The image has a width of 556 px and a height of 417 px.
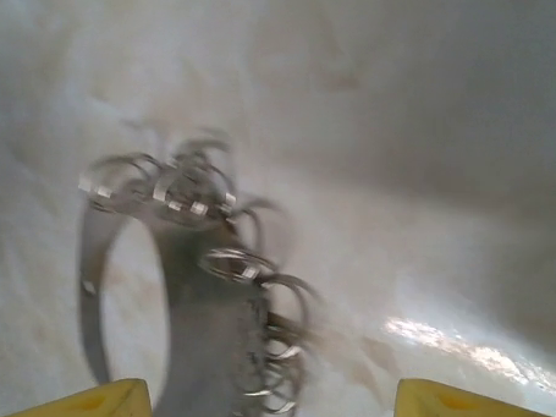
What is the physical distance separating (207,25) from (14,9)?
13.0cm

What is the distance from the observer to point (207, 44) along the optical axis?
0.464 feet

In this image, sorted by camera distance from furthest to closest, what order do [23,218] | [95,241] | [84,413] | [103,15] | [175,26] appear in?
[23,218] → [95,241] → [103,15] → [175,26] → [84,413]

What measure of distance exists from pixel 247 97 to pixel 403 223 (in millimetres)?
56

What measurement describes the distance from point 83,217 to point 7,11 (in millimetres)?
101

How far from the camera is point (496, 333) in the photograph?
10.4cm

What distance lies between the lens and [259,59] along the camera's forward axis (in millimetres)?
130

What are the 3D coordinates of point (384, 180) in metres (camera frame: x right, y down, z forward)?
(0.025, -0.007, 0.114)

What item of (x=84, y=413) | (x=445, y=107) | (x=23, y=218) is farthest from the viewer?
(x=23, y=218)

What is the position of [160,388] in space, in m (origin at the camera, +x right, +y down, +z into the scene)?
(-0.051, 0.079, 0.207)

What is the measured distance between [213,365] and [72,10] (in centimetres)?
14.5

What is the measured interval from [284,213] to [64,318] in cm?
18.1

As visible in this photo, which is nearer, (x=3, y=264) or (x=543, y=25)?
(x=543, y=25)

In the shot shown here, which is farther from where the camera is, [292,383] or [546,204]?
[292,383]

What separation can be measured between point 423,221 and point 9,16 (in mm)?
213

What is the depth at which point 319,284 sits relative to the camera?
13.5cm

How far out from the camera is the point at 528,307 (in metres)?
0.099

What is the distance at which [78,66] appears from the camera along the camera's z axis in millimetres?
191

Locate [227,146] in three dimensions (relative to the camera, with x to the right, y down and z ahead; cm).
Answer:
(-1.5, -1.9, 14.6)

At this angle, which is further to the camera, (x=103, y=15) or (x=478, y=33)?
(x=103, y=15)

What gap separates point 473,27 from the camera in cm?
9.4

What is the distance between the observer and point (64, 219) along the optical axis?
23.1 centimetres

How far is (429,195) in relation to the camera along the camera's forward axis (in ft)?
0.353
